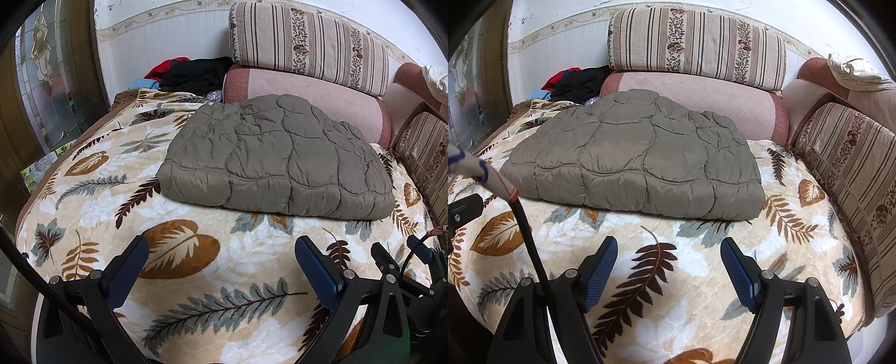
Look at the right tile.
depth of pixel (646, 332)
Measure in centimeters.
15.3 cm

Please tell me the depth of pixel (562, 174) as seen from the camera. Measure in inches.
8.8 in

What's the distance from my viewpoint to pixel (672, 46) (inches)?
18.6 in

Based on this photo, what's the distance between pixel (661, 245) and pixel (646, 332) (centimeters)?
13.3 cm

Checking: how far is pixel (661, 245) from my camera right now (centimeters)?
25.4 cm

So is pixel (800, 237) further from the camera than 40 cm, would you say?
no

